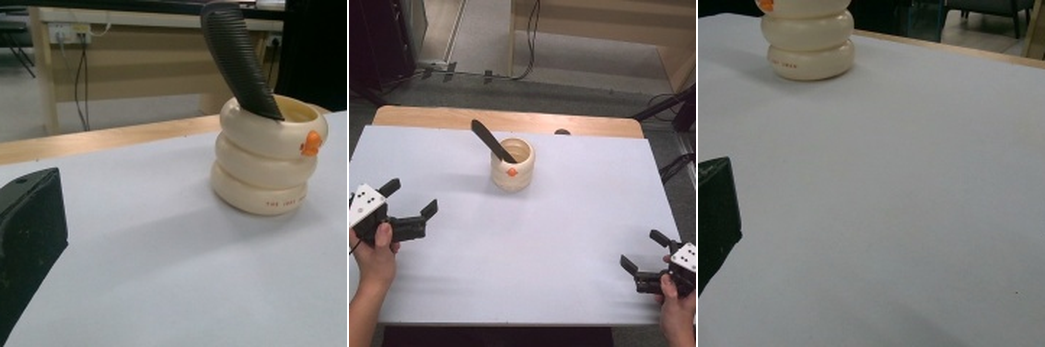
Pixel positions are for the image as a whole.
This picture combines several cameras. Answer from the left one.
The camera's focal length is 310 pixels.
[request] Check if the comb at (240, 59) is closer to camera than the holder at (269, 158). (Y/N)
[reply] Y
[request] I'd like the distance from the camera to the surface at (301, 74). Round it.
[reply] 147 centimeters
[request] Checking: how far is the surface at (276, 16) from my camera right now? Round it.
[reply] 136 centimeters
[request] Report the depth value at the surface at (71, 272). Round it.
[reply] 24 centimeters
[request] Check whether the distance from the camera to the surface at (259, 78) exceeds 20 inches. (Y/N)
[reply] N
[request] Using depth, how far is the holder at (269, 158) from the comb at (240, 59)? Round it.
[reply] 9 centimeters
